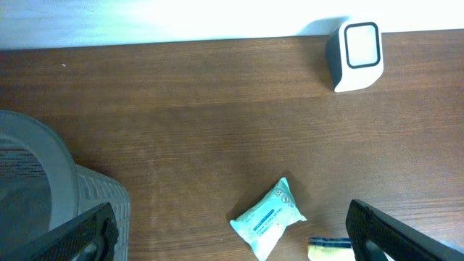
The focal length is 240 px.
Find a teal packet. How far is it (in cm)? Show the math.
Position in the image: (259, 225)
Edges: (245, 242), (294, 201)
Apparent size = sqrt((294 - 245)^2 + (242 - 201)^2) = 64 px
Actual size ≈ 11.2 cm
Depth = focal length * actual size / apparent size = 240 * 11.2 / 64 = 42.0 cm
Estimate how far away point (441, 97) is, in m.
0.530
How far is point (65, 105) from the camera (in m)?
0.467
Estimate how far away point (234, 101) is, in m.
0.493
